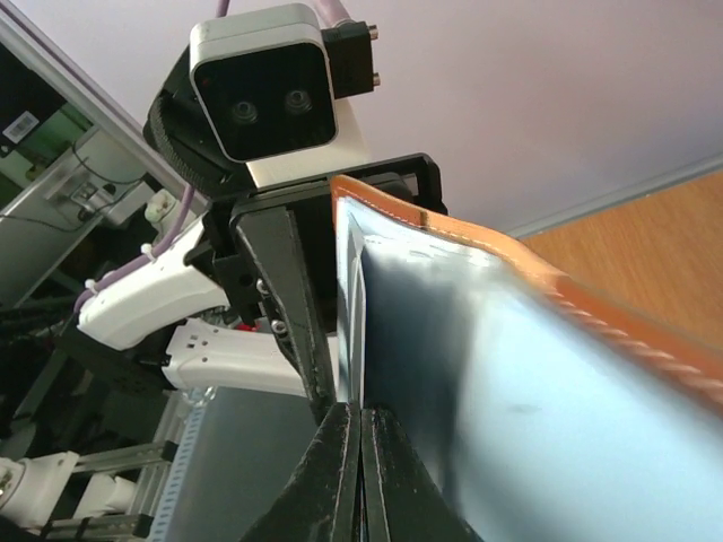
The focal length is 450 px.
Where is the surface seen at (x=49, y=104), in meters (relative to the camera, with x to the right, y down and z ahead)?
(-0.462, -0.244, 0.657)

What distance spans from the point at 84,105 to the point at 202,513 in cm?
59.5

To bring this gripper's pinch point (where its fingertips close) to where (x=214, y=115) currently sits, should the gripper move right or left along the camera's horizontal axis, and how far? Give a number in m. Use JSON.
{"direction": "left", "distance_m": 0.048}

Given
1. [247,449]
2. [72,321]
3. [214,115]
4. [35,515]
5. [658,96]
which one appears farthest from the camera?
[35,515]

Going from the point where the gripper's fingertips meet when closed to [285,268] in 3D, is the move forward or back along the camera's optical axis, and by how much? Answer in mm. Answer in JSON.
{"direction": "forward", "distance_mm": 54}

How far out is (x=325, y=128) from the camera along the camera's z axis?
15.8 centimetres

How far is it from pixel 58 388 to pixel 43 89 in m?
3.084

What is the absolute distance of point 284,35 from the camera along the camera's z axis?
131 millimetres

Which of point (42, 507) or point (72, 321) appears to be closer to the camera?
point (72, 321)

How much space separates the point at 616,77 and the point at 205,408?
0.793 m

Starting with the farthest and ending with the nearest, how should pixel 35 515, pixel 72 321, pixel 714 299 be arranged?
pixel 35 515, pixel 714 299, pixel 72 321

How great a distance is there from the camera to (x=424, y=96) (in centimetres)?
55.5

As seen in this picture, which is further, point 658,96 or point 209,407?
point 209,407

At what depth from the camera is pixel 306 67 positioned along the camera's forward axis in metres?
0.138

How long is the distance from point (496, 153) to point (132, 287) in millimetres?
475

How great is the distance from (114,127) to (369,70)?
0.589 m

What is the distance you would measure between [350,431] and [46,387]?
3664 mm

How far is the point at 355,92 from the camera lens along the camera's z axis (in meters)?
0.154

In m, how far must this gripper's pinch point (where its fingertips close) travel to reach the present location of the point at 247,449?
0.643

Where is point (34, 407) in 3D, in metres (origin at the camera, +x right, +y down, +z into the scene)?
(-2.102, 0.905, 2.850)

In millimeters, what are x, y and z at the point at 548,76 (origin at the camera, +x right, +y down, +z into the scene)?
(225, -226, 521)

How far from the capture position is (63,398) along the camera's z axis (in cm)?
302.7

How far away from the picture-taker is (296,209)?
0.560 ft

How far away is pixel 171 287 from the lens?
337 mm

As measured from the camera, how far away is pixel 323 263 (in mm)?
186

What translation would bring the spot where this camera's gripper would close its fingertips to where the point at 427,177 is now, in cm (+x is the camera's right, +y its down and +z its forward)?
(2.9, -7.2, 9.2)

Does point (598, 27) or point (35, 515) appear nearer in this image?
point (598, 27)
